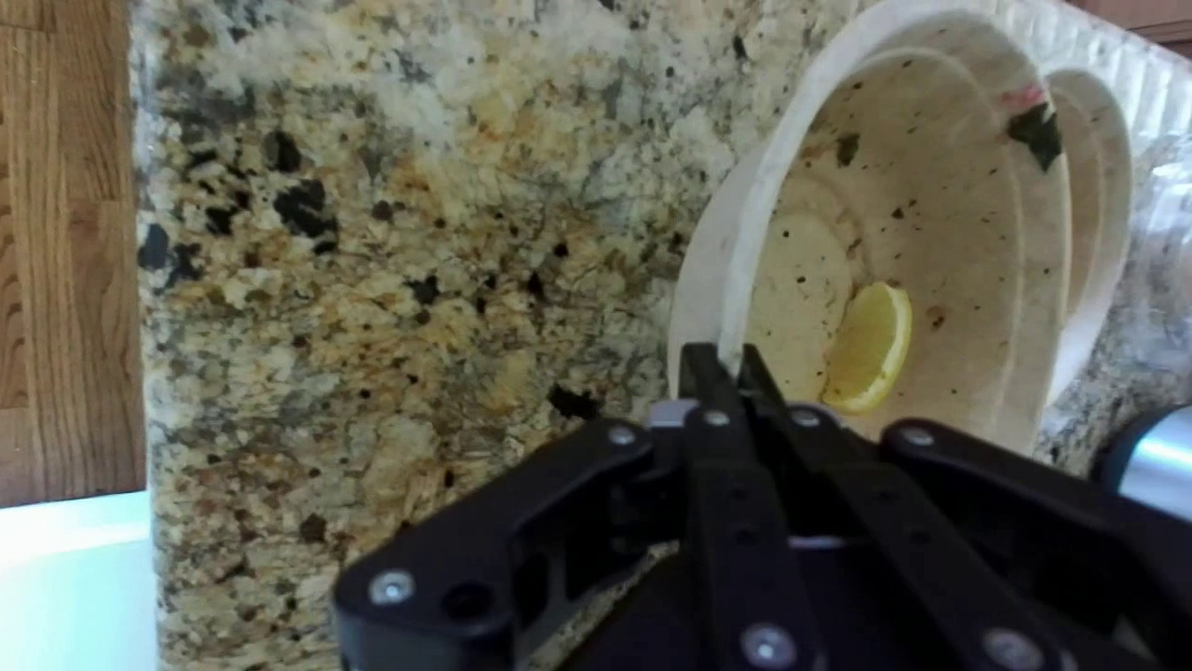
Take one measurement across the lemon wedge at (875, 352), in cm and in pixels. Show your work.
Real span ≈ 2.8 cm
Edges: (835, 337), (903, 363)
Span in the image = √((903 − 835)² + (363 − 337)²) = 73 px
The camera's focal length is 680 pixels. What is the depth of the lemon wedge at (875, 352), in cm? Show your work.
Distance from the camera = focal length × real span / span in the image = 680 × 2.8 / 73 = 26.1 cm
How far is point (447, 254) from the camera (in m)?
0.258
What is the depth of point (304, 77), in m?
0.221
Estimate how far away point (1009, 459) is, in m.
0.115
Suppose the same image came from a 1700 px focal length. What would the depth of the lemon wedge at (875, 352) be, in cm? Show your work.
Distance from the camera = focal length × real span / span in the image = 1700 × 2.8 / 73 = 65.2 cm
